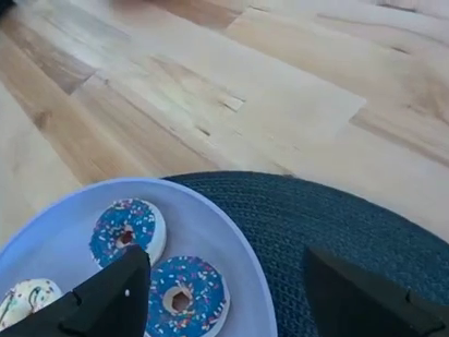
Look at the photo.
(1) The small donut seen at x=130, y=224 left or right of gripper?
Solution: left
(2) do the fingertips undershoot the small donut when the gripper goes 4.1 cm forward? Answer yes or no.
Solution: Yes.
